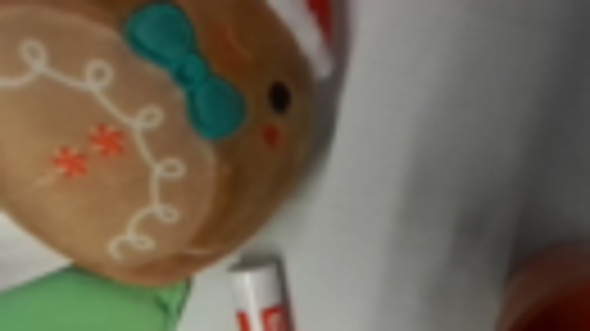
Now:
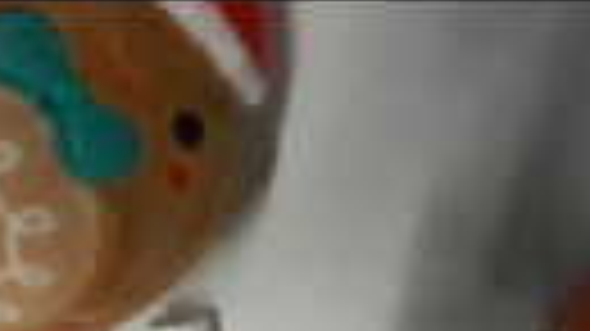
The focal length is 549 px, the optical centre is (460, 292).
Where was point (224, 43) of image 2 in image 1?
[305, 26]
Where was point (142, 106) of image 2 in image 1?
[247, 78]
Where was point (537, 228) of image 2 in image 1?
[559, 186]
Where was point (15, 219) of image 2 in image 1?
[158, 167]
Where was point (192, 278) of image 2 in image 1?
[266, 231]
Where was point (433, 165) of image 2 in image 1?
[470, 131]
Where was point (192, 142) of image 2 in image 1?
[282, 108]
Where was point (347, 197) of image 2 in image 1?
[395, 159]
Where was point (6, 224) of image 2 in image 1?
[151, 170]
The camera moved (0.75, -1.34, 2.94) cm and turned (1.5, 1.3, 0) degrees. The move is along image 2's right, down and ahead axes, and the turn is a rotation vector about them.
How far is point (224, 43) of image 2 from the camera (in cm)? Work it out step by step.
Match in image 1: (305, 26)
Lens distortion: small
Corrected for the turn = (305, 26) rotated by (-1.5, -1.3, 0) degrees = (293, 42)
Disparity in x = 293 - 224 = 69 px
Pixels from centre = 293 - 460 = -167 px
Depth = (focal length × move right - pixels from centre × move ahead) / disparity = (549 × 0.75 - (-167) × 2.94) / 69 = (411.75 - (-490.98)) / 69 = 902.73 / 69 = 13.1 cm
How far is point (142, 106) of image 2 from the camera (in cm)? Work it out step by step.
Match in image 1: (247, 78)
Lens distortion: small
Corrected for the turn = (247, 78) rotated by (-1.5, -1.3, 0) degrees = (235, 93)
Disparity in x = 235 - 142 = 93 px
Pixels from centre = 235 - 460 = -225 px
Depth = (focal length × move right - pixels from centre × move ahead) / disparity = (549 × 0.75 - (-225) × 2.94) / 93 = (411.75 - (-661.5)) / 93 = 1073.25 / 93 = 11.5 cm
